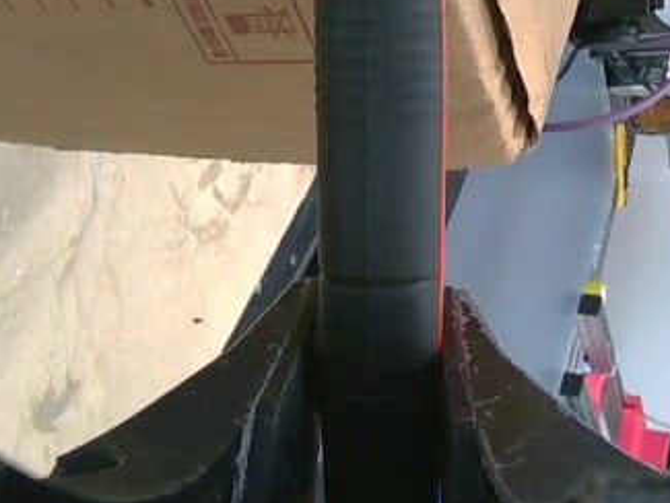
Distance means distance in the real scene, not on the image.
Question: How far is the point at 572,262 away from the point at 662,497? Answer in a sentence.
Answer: The actual distance between the point at 572,262 and the point at 662,497 is close to 95.6 centimetres.

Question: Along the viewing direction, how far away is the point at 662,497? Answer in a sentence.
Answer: The photo places the point at 662,497 at a depth of 3.2 centimetres.

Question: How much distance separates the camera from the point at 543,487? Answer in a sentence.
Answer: The z-distance from the camera to the point at 543,487 is 6.6 centimetres.

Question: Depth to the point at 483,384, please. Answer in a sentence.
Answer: The distance between the lens and the point at 483,384 is 9.6 centimetres.

